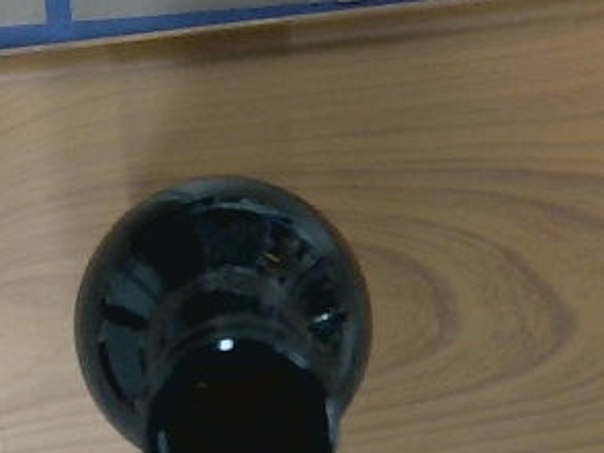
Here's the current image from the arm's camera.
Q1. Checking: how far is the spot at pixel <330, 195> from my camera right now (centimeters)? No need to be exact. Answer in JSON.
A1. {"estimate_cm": 38}

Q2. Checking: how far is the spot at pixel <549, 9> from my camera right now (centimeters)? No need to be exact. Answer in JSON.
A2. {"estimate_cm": 39}

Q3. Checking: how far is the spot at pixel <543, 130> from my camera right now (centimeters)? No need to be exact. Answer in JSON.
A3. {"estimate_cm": 39}

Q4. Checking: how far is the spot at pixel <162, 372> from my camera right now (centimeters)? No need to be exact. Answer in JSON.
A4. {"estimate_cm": 17}

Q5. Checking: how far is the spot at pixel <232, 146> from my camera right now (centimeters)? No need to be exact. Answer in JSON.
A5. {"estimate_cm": 38}

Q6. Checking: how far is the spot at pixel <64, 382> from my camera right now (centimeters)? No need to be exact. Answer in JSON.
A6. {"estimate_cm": 37}

